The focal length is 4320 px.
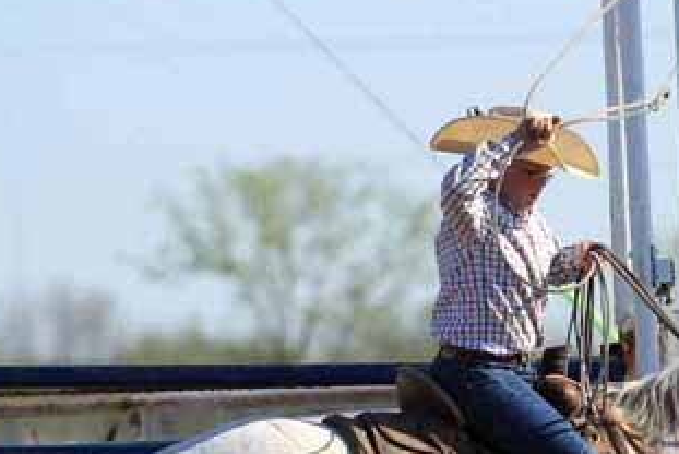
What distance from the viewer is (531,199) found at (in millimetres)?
14170

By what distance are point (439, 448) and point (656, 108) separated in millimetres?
2664

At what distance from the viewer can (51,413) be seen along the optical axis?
85.4 ft

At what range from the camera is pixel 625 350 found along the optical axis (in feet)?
54.0

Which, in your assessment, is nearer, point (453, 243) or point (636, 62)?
point (453, 243)

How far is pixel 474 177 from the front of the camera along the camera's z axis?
1367cm

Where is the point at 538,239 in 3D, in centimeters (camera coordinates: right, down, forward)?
(65, 4, 1411)

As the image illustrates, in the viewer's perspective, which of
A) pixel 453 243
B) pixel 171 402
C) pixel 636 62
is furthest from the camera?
pixel 171 402

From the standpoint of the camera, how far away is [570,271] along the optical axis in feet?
46.6

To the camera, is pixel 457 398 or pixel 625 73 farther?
pixel 625 73

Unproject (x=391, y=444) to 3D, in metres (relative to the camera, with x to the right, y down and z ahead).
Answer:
(0.16, 0.68, 13.45)

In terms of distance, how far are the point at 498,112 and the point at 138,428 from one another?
416 inches

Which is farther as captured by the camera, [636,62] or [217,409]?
[217,409]

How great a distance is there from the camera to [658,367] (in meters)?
16.2

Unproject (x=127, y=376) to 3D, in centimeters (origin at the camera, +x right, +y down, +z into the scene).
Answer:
(-80, 56, 1626)

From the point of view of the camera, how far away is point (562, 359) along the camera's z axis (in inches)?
570

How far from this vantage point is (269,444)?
43.1ft

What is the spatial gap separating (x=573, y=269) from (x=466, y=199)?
2.26 feet

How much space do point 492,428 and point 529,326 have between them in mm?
402

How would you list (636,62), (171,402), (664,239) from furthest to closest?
1. (171,402)
2. (664,239)
3. (636,62)

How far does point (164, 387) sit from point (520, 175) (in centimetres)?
263

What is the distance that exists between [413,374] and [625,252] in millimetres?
2942

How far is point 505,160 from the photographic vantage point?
13712mm
